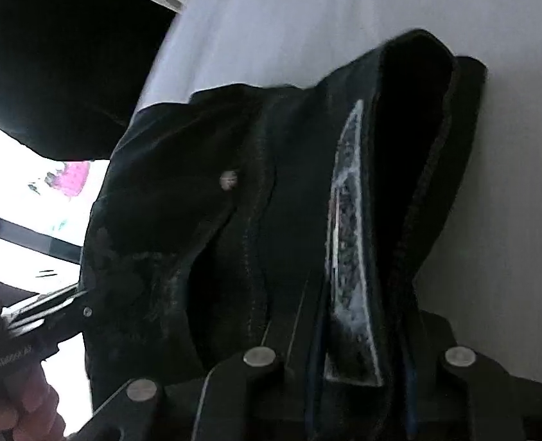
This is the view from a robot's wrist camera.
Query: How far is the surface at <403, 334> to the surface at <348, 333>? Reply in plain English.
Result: distance from the surface at <403, 334> to the surface at <348, 333> is roughly 1.4 cm
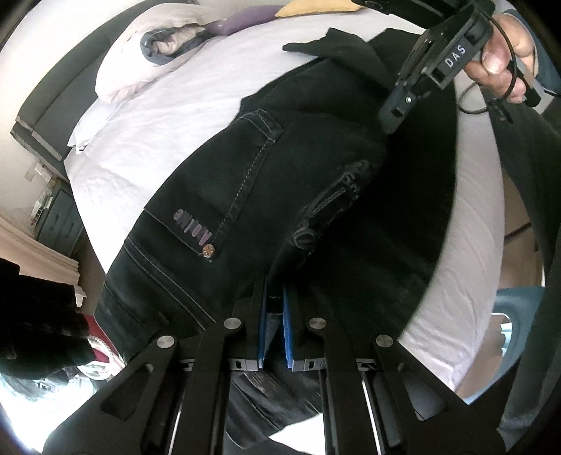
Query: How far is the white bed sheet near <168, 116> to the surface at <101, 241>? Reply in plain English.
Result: distance from the white bed sheet near <168, 116> to the surface at <101, 241> is roughly 37.1 cm
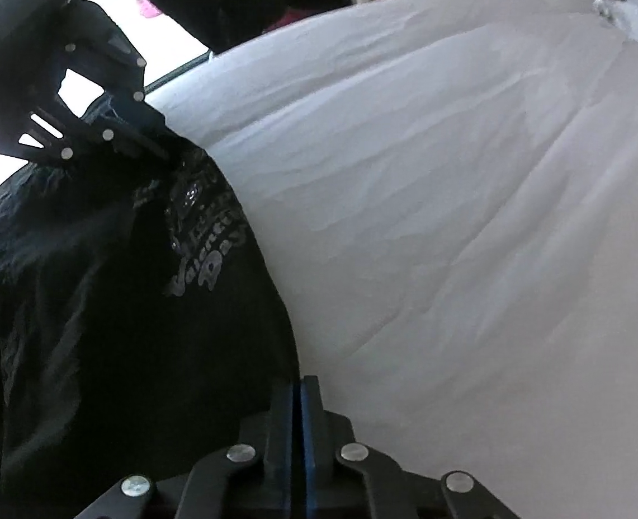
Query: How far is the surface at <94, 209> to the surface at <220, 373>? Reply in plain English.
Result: distance from the surface at <94, 209> to the surface at <220, 373> is roughly 15.8 cm
